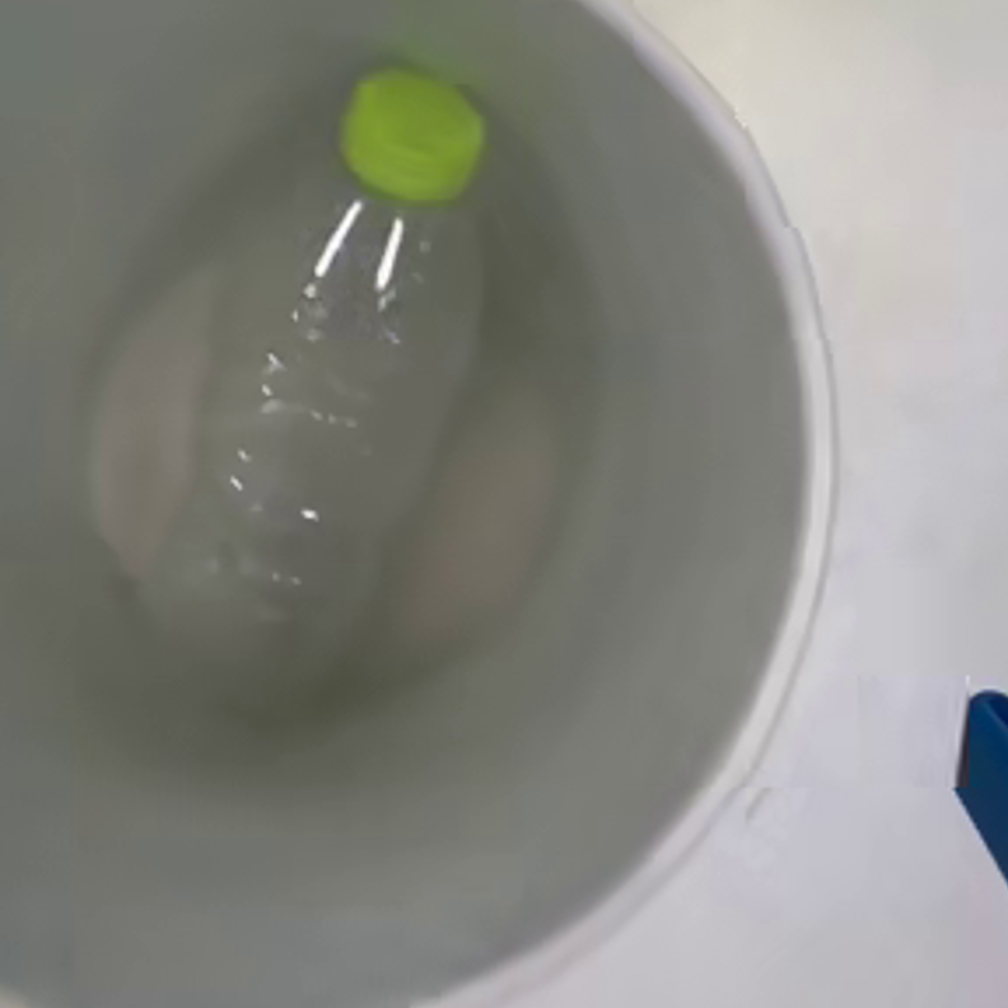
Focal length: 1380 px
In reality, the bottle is 8 centimeters wide.
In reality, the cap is 3 centimeters wide.
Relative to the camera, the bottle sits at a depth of 46 centimeters.
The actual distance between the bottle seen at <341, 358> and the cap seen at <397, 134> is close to 16 centimeters.
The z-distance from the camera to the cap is 31 centimeters.
